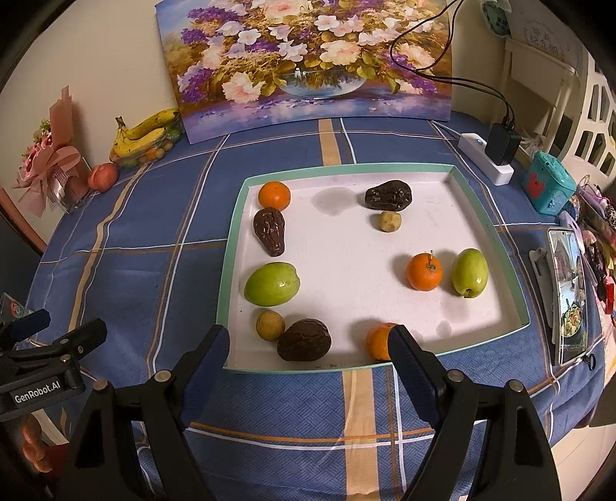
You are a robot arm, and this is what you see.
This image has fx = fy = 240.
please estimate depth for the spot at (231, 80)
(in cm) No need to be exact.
34

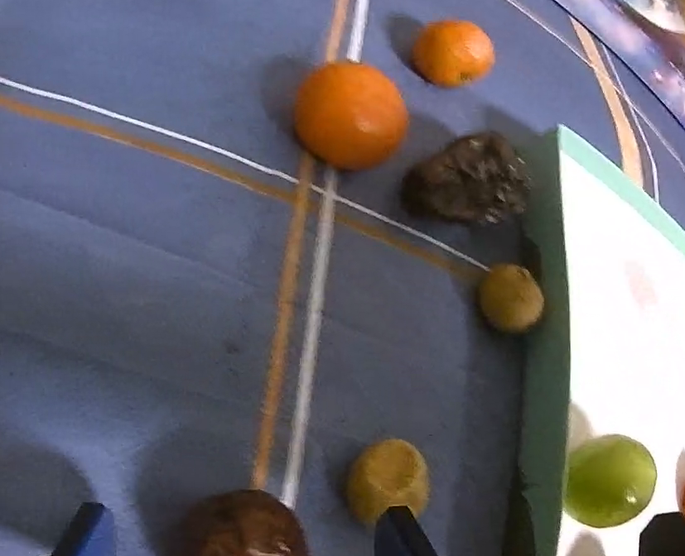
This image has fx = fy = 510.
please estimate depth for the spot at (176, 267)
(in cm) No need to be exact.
14

